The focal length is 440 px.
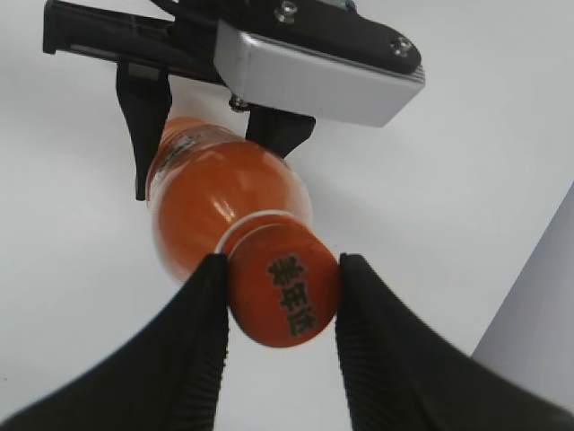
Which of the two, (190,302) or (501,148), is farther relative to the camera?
(501,148)

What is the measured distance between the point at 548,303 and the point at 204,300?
20.74 inches

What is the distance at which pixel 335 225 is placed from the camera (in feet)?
1.260

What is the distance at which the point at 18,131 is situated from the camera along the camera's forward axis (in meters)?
0.292

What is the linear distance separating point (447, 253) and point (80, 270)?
32.5cm

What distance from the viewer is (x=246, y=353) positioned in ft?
1.258

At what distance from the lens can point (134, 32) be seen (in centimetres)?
19.2

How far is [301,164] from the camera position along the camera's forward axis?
14.22 inches

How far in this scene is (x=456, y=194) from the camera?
1.375 ft

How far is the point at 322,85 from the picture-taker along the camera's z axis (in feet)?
0.473

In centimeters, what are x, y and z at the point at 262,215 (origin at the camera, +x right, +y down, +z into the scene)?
(-0.8, 0.5, 13.0)

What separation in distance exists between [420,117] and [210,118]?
18.4 centimetres

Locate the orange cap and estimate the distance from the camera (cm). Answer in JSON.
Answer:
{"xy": [285, 295], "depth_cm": 10.6}

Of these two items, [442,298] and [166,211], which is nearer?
[166,211]

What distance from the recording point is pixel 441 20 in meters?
0.373

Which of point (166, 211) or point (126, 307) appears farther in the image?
point (126, 307)

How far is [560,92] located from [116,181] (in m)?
0.416

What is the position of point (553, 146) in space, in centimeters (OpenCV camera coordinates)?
(26.5, -5.2, 44.5)
